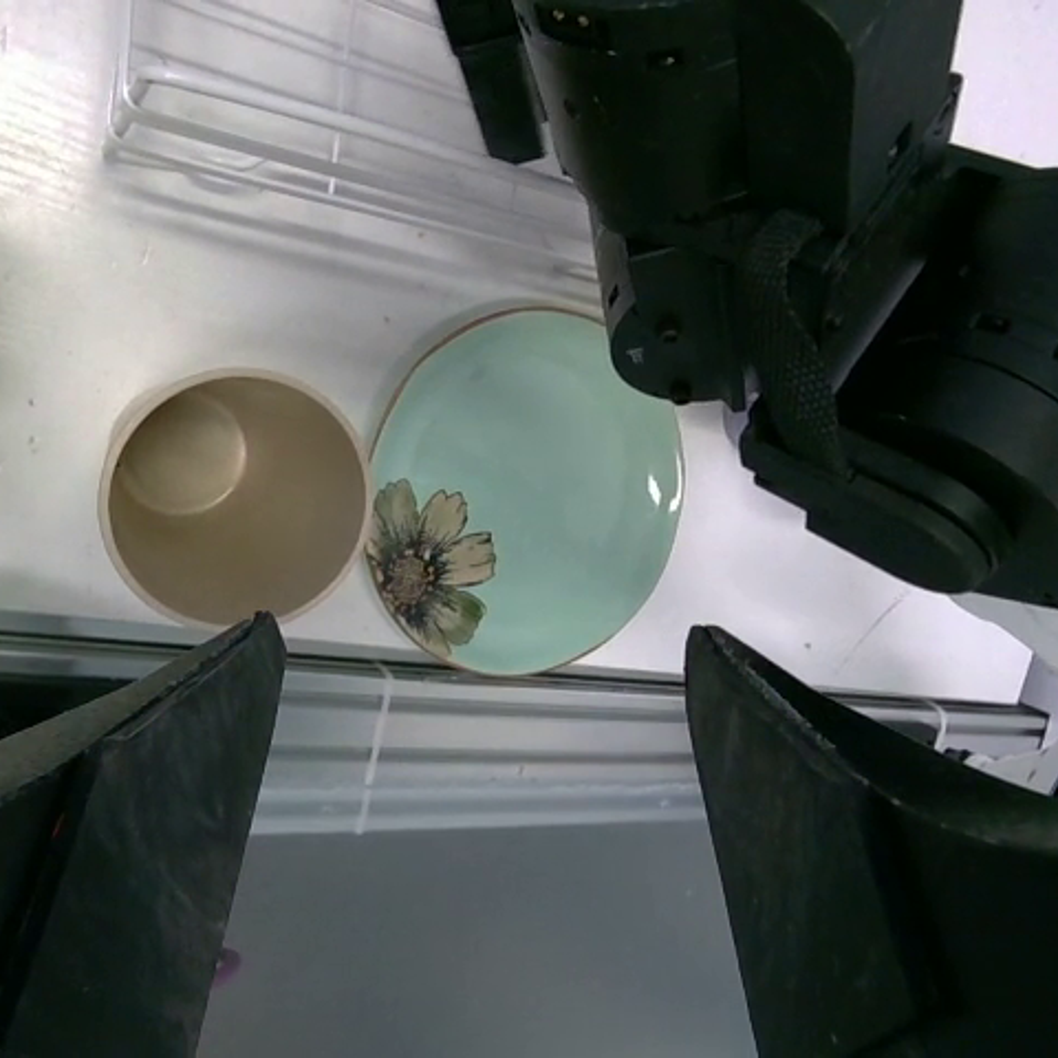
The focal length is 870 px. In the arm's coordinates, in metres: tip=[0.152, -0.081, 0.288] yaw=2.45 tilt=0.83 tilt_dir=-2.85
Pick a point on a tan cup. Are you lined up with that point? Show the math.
Tan cup: pixel (236, 479)
Going straight down, the gripper lands at: (180, 449)
Gap right in the image ≈ 0.024 m
Gap up in the image ≈ -0.015 m
Image right, in the arm's axes = (cos(yaw), sin(yaw)) = (cos(2.45), sin(2.45)) = (-0.770, 0.638)
Image up, in the arm's axes = (-sin(yaw), cos(yaw)) = (-0.638, -0.770)
Move = gap right × image right + gap up × image up = 0.024 × (-0.770, 0.638) + (-0.015) × (-0.638, -0.770) = (-0.009, 0.027) m
Goal = tip + move = (0.152, -0.081) + (-0.009, 0.027) = (0.143, -0.054) m
Length of the move = √((-0.009)² + 0.027²) = 0.028 m
Lined up (within 0.02 m)? 0.028 ≥ 0.02, so no
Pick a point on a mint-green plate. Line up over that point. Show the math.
Mint-green plate: pixel (530, 474)
Going straight down, the gripper lands at: (180, 449)
Gap right in the image ≈ 0.179 m
Gap up in the image ≈ -0.023 m
Image right, in the arm's axes = (cos(yaw), sin(yaw)) = (cos(2.45), sin(2.45)) = (-0.770, 0.638)
Image up, in the arm's axes = (-sin(yaw), cos(yaw)) = (-0.638, -0.770)
Move = gap right × image right + gap up × image up = 0.179 × (-0.770, 0.638) + (-0.023) × (-0.638, -0.770) = (-0.123, 0.132) m
Goal = tip + move = (0.152, -0.081) + (-0.123, 0.132) = (0.029, 0.051) m
Length of the move = √((-0.123)² + 0.132²) = 0.180 m
Lined up already (within 0.02 m)? 0.180 ≥ 0.02, so no
